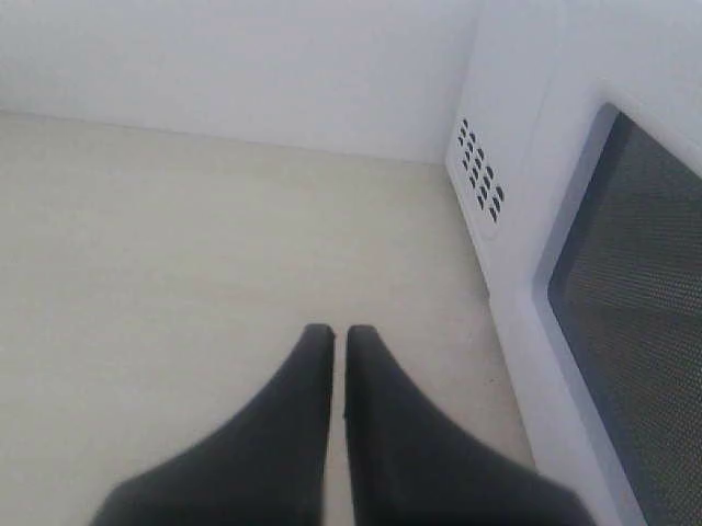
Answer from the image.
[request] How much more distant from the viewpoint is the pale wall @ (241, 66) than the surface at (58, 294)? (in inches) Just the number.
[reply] 8.6
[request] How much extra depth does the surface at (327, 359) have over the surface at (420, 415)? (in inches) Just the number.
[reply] 0.9
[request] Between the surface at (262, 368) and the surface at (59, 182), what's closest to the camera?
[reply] surface at (262, 368)
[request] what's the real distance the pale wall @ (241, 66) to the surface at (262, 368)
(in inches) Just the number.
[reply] 15.4
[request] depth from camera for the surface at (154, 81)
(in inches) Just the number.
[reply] 25.1
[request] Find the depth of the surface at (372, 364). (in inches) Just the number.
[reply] 3.7
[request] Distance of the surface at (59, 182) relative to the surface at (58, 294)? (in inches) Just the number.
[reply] 7.3
